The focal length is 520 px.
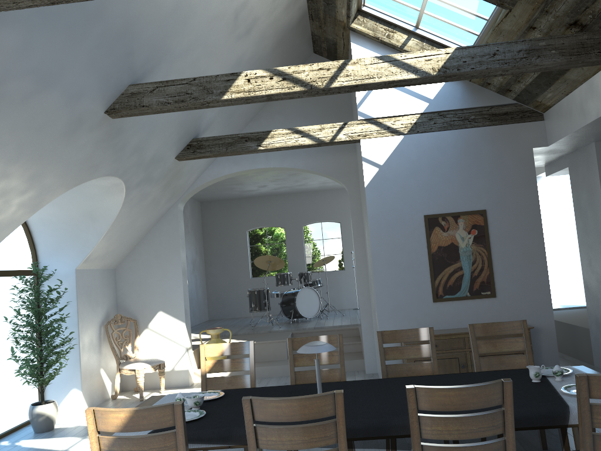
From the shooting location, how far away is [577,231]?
6.84 meters

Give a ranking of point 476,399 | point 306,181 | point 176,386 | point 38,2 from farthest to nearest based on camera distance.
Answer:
point 306,181 → point 176,386 → point 38,2 → point 476,399

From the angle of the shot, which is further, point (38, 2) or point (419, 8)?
point (419, 8)

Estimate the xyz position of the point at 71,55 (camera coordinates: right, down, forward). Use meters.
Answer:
(-1.66, -1.24, 3.79)

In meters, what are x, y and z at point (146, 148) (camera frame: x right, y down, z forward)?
(-1.71, -0.86, 5.79)

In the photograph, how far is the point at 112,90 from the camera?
449 centimetres

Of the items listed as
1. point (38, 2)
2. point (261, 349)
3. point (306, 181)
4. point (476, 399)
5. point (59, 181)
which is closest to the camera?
point (476, 399)

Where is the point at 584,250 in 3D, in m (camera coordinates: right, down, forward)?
(3.66, 0.32, 6.71)

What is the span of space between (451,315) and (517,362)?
6.59 feet

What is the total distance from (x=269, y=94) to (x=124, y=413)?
298 cm

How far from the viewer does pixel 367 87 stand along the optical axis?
456cm

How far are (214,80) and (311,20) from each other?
276 cm

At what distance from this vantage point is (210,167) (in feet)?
25.7

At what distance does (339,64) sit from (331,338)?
234 centimetres

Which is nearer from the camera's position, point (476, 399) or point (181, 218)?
point (476, 399)

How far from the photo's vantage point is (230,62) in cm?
590

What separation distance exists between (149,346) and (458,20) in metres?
6.01

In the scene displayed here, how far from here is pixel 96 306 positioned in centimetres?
714

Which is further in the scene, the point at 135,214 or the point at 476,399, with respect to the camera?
the point at 135,214

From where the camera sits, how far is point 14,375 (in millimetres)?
6084

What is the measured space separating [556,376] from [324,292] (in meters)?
9.54

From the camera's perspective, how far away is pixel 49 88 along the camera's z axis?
3.85m

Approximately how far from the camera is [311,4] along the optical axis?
6.34 meters
